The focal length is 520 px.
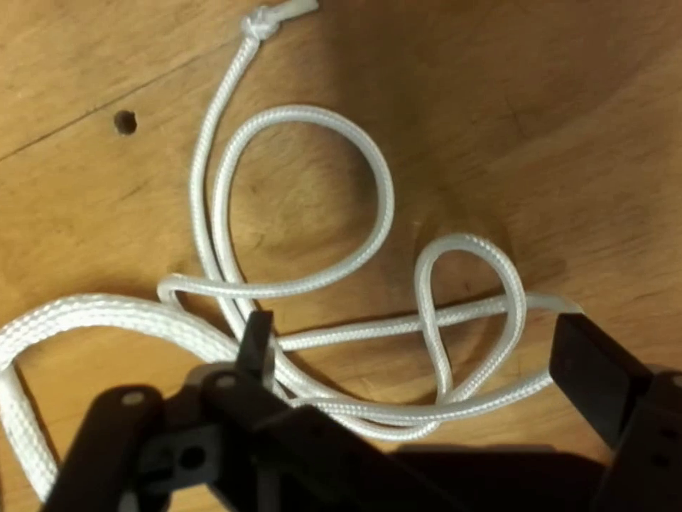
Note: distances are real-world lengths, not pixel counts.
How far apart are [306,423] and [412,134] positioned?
0.132 meters

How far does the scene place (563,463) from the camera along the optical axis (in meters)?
0.095

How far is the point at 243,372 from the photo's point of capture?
4.74 inches

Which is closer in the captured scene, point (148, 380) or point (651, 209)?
point (651, 209)

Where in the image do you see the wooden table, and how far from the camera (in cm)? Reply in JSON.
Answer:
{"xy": [641, 178], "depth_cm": 19.4}

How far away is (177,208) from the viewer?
8.41 inches

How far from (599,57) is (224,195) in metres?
0.143

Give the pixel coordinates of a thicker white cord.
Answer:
[101, 308]

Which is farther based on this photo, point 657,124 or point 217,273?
point 217,273

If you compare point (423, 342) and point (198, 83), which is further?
point (423, 342)

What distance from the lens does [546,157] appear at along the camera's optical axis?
0.194 meters

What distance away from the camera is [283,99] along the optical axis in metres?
0.196

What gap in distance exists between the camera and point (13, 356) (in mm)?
223

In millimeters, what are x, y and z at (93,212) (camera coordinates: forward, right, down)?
(218, -106, -19)

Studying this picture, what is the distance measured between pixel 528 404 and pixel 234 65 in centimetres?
18.1

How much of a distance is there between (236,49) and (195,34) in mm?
16

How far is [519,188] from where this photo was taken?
0.653 feet

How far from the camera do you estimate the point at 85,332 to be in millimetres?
238

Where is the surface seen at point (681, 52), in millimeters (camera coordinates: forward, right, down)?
(180, 113, -68)
